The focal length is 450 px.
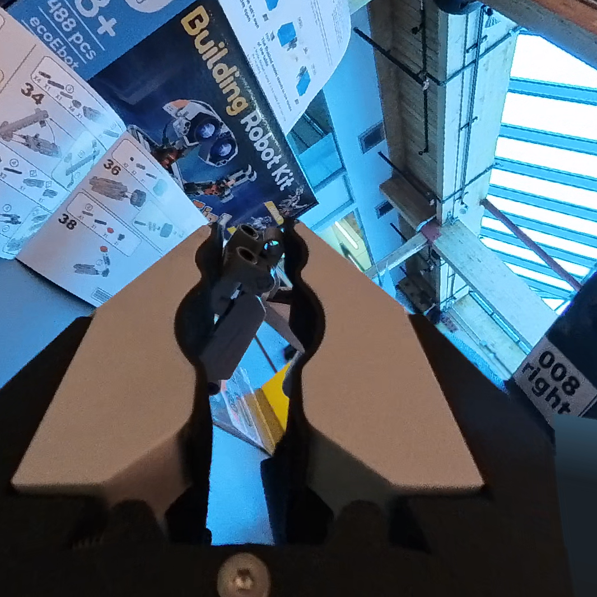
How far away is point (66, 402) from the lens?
74 mm

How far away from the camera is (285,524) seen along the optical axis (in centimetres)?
23.5

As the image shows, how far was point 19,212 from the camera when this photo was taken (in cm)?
26.8

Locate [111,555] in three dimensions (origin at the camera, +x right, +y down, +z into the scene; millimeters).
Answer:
(-22, 30, 53)

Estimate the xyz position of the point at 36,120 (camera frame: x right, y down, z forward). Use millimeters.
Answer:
(-160, -108, 251)

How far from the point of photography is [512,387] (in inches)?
10.10

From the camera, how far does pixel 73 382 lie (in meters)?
0.077

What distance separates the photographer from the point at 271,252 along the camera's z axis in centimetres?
13.6

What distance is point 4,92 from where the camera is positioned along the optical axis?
235mm

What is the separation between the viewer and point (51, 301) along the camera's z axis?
1.040 feet

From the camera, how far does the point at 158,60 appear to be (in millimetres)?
296

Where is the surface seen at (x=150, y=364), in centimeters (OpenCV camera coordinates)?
(-2.8, 1.2, 8.2)
